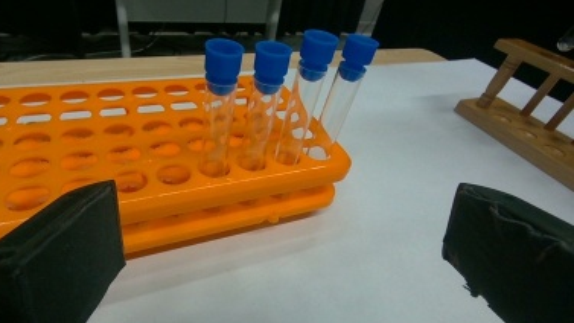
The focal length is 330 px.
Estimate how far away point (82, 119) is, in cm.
20.0
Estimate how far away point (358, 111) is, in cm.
35.7
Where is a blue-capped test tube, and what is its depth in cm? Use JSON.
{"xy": [271, 52], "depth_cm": 14.9}
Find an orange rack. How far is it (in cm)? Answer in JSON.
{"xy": [28, 142], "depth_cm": 18.3}
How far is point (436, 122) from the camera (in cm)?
36.4
